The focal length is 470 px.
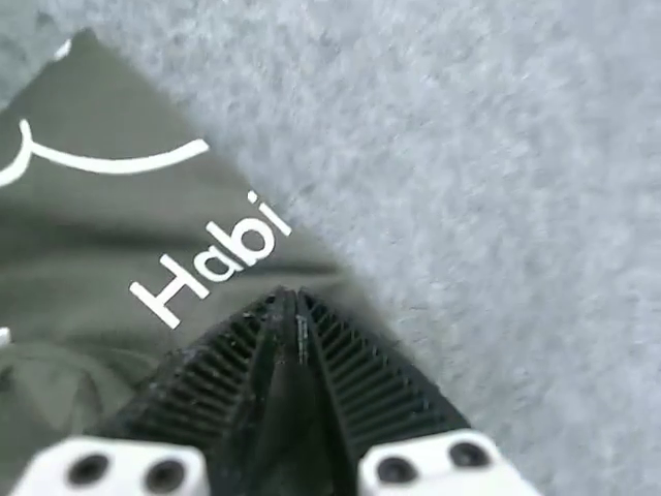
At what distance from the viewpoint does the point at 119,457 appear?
0.238 ft

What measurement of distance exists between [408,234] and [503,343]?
6.1 cm

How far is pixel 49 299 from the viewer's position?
5.65 inches

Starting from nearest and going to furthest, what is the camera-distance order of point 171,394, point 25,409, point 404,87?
point 171,394 < point 25,409 < point 404,87

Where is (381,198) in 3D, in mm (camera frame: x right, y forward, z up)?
(21, 175, 16)

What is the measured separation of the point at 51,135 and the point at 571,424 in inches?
8.91

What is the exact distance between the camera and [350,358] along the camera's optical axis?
0.345 feet

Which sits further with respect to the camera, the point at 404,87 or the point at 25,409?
the point at 404,87

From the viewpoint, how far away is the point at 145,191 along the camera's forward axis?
14.6 cm

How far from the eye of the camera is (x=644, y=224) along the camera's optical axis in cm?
19.9

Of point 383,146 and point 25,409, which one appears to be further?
point 383,146

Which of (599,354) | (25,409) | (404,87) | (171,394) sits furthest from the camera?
(599,354)

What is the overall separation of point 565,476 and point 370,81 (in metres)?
0.19

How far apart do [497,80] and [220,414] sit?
15.6 cm

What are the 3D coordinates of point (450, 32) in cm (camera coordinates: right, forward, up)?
(4.7, 17.4, 7.7)

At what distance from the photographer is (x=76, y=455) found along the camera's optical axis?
0.07 m

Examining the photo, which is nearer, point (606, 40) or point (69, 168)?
point (69, 168)

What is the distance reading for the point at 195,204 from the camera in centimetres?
15.0

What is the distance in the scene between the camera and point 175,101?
15.7cm

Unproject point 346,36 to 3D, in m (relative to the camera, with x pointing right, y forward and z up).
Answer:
(0.008, 0.166, 0.072)

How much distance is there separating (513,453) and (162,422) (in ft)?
0.55

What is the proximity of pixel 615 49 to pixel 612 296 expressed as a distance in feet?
0.33

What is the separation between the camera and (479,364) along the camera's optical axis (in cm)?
19.0
